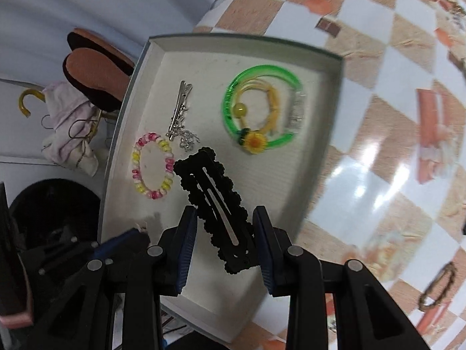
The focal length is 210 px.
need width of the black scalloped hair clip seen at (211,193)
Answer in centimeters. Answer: 3
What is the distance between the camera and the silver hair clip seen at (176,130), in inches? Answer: 8
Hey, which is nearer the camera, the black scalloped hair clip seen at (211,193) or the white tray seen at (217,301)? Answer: black scalloped hair clip
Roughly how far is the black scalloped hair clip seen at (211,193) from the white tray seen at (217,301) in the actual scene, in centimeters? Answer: 15
